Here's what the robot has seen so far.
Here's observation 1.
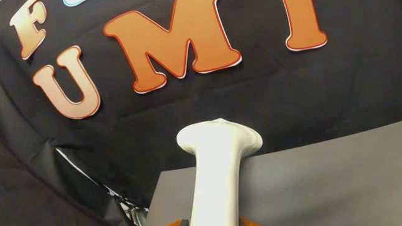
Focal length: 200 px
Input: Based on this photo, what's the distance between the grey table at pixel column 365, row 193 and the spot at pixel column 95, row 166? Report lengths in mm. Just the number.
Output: 1128
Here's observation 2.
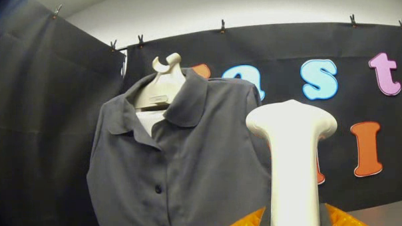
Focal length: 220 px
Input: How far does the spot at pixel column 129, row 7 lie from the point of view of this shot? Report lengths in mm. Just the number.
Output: 2222
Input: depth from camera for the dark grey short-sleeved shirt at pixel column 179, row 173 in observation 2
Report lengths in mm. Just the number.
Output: 414
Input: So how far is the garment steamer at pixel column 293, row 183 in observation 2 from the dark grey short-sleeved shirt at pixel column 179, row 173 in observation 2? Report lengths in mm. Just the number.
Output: 317
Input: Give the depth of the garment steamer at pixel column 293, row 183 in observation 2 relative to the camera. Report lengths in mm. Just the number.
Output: 125
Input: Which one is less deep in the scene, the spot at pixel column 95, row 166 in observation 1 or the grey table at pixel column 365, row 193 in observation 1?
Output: grey table at pixel column 365, row 193 in observation 1
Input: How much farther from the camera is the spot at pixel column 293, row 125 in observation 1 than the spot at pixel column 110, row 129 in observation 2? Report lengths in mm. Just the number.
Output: 253
